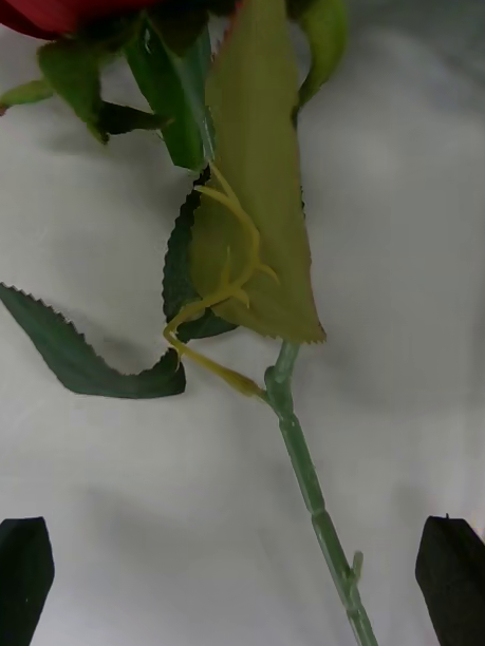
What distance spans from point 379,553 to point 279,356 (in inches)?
3.39

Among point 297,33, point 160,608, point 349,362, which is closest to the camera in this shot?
point 297,33

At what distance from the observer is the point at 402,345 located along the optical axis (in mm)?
124

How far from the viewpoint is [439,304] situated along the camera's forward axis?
0.12 metres

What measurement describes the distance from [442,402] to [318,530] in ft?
0.20

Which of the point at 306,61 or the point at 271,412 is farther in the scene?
the point at 271,412

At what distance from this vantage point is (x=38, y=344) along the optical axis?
121mm

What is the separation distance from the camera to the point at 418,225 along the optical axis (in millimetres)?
113

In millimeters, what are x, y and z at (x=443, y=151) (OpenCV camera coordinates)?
(52, -45, 108)

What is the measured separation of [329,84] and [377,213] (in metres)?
0.04

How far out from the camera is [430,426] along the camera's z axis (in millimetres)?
132

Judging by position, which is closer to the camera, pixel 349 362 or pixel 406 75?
pixel 406 75

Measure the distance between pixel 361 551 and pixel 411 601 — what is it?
32 mm

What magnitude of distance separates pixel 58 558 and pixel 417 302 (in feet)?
0.50

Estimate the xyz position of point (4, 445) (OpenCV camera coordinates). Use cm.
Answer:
(-7.8, 4.0, 13.3)

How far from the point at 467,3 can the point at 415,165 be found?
3.6 centimetres

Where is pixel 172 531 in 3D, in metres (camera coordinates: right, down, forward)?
(-0.025, 0.074, 0.144)

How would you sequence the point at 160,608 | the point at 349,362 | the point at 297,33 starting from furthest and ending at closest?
the point at 160,608, the point at 349,362, the point at 297,33

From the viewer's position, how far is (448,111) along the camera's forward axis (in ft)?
0.34

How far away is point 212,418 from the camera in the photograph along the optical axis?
0.13 m

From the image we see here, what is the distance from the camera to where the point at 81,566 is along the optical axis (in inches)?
5.86

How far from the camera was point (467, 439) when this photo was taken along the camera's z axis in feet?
0.44

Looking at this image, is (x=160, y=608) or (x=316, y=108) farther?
(x=160, y=608)
